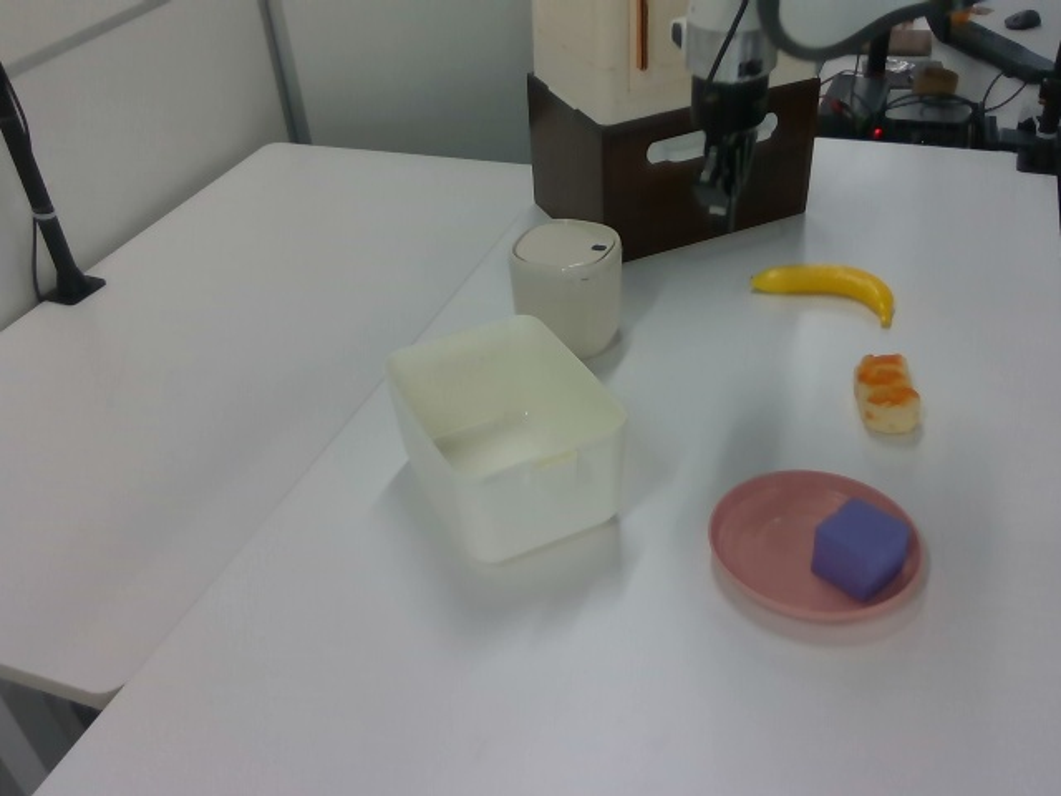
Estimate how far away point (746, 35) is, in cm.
92.6
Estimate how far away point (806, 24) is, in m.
0.81
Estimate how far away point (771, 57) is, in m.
0.95
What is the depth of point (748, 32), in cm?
92.9
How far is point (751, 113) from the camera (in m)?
0.98
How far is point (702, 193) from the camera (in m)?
1.03
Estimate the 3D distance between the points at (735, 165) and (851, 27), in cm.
23.2
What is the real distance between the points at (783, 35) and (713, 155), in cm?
19.0
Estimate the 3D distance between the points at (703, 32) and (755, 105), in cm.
9.0
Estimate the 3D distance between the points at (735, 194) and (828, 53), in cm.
25.3
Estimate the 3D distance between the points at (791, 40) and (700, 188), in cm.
21.1
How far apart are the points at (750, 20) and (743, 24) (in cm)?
0.7
